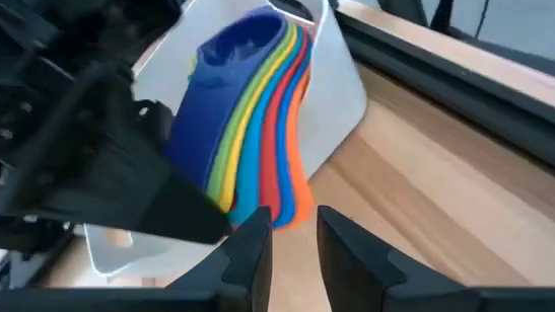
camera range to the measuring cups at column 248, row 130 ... 5.9in
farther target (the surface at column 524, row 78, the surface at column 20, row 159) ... the surface at column 524, row 78
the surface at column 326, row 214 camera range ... 3.9in
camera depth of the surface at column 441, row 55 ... 7.7in
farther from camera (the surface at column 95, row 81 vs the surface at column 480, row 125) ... the surface at column 480, row 125
